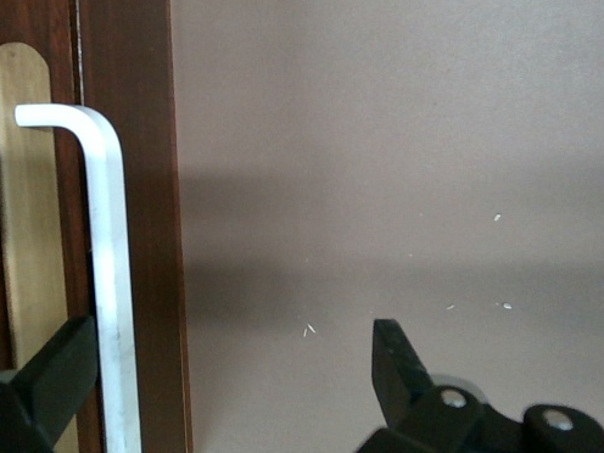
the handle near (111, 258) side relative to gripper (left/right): left
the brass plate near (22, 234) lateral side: left
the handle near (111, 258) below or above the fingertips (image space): above
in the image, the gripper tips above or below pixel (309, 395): above
